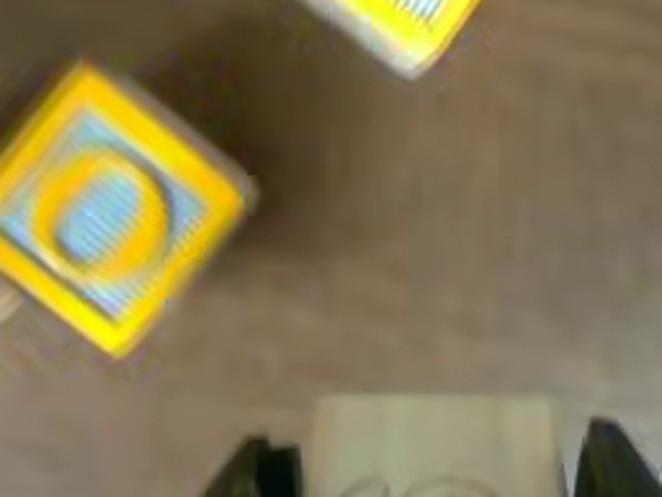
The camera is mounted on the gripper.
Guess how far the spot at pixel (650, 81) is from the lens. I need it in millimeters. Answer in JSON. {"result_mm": 150}
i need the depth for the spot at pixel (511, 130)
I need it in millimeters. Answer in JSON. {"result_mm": 152}
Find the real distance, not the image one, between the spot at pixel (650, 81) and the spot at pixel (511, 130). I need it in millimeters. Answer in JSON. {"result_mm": 28}
